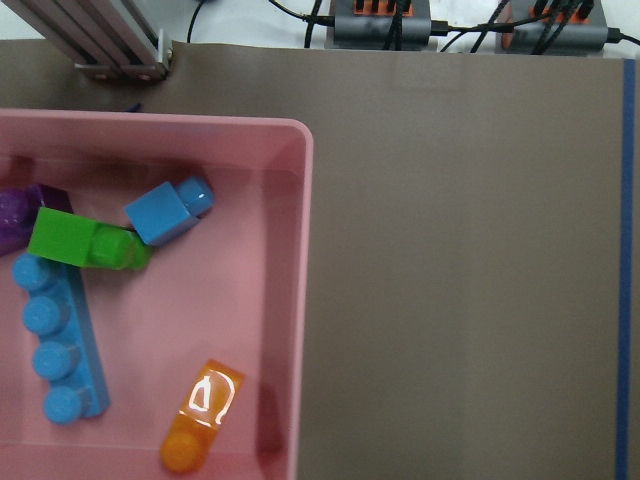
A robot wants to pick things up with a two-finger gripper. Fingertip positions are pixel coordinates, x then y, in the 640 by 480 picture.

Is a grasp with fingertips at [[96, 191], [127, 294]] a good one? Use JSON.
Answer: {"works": true}

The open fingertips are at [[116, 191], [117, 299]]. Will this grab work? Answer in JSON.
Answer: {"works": true}

